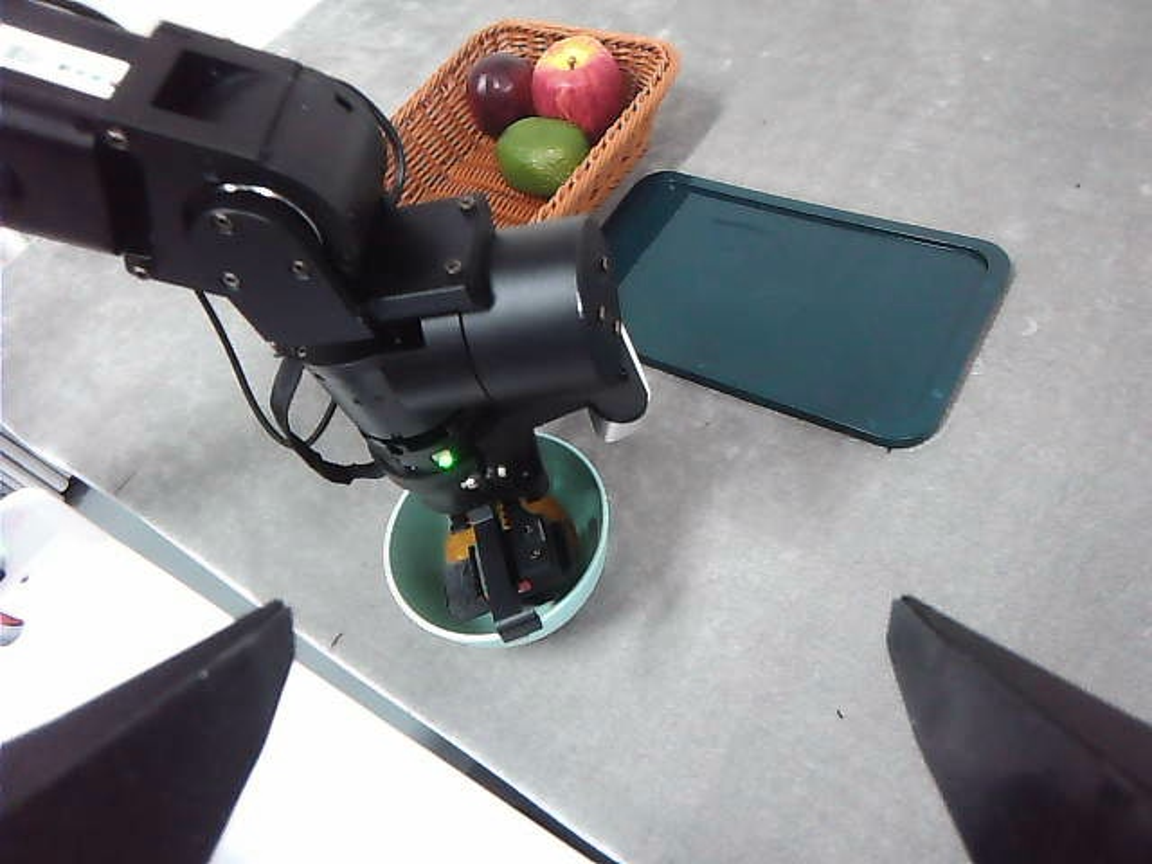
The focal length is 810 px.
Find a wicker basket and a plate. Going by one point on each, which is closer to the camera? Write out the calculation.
Wicker basket: at (452, 146), depth ≈ 66.4 cm
Plate: at (801, 306), depth ≈ 52.0 cm
Compare the depths: 52.0 < 66.4
Closer: plate
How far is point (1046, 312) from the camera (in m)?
0.484
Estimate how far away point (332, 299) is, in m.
0.246
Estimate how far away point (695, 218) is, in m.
0.584
